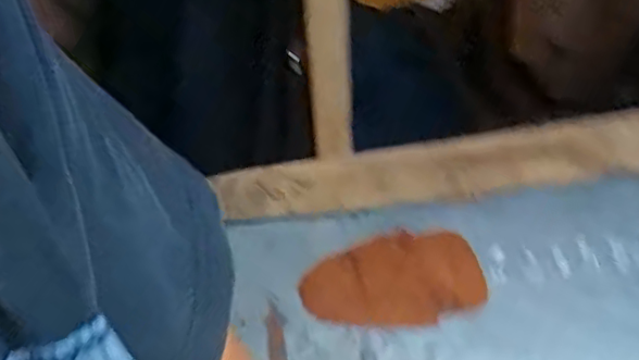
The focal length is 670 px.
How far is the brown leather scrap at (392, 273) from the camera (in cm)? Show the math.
Edges: (297, 286), (487, 286)
Actual span ≈ 17.4 cm
Span in the image = 487 - 297 = 190 px
Depth = focal length · actual span / span in the image = 670 · 17.4 / 190 = 61.4 cm
